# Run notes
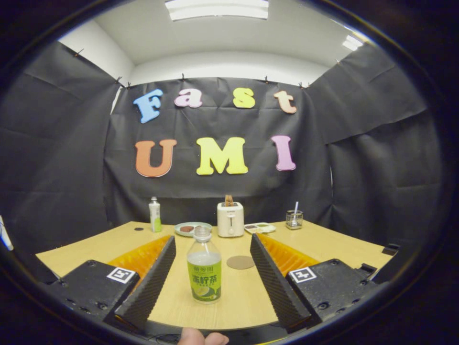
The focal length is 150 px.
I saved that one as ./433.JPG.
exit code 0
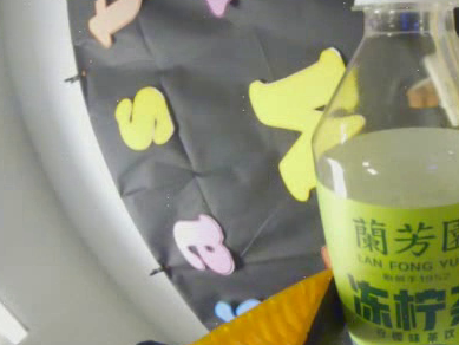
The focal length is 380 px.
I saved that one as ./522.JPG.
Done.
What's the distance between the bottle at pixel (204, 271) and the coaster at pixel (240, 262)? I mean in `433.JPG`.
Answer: Roughly 0.258 metres.
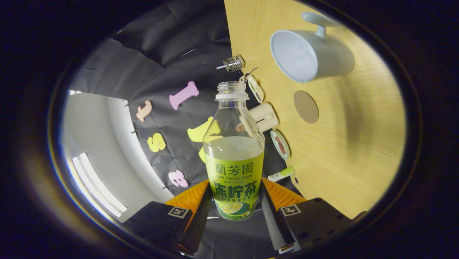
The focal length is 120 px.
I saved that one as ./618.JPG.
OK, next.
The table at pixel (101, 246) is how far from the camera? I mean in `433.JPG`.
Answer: 0.362 metres, roughly.
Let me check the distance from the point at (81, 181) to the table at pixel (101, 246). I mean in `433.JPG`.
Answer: 0.580 metres or so.
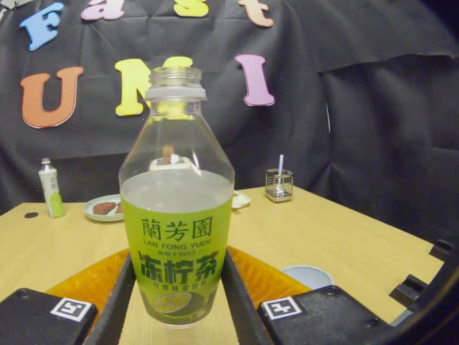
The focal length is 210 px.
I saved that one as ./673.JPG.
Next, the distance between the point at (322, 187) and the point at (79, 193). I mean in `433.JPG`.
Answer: About 1.729 metres, straight-line.
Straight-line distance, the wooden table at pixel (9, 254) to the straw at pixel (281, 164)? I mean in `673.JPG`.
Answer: Around 0.831 metres, point to point.
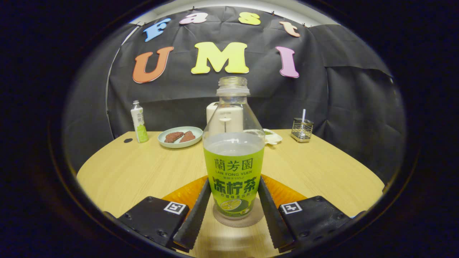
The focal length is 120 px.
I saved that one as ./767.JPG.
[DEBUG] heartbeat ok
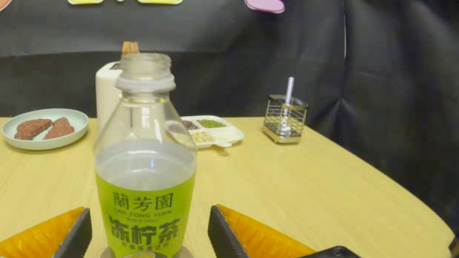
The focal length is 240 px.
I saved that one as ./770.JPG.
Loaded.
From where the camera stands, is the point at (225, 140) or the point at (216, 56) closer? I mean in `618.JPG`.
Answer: The point at (225, 140) is the nearer one.
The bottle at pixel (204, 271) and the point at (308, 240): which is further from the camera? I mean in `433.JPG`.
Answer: The point at (308, 240), I'd say.
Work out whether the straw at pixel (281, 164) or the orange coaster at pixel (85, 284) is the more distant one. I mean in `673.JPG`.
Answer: Probably the straw.
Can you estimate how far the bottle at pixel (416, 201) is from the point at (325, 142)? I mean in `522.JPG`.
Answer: Looks like 0.029 metres.
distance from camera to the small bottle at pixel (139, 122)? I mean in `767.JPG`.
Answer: Somewhere near 0.383 metres.
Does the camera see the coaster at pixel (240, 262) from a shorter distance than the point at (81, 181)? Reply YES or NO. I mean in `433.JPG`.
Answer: YES
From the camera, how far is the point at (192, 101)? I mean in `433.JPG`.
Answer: The depth is 1.097 metres.
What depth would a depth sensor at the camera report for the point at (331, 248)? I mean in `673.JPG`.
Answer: Looks like 0.360 metres.
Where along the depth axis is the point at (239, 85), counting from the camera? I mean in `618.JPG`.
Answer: Roughly 0.094 metres.
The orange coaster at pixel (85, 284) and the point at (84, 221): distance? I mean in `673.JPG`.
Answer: 0.552 metres or so.
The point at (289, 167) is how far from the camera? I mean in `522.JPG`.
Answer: Its depth is about 0.965 metres.
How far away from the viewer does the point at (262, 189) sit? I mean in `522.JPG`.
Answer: Its depth is about 1.042 metres.
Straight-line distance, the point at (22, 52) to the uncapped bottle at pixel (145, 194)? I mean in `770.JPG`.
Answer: Just about 0.684 metres.
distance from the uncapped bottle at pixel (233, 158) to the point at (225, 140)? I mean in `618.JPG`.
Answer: My estimate is 0.018 metres.
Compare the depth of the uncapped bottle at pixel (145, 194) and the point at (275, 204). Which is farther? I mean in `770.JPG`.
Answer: The point at (275, 204).
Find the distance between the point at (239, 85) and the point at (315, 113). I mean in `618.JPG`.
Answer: Around 0.253 metres.
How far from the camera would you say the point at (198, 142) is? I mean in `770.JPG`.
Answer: I'd say 0.470 metres.
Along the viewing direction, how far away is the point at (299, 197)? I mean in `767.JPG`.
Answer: Depth: 0.075 metres.
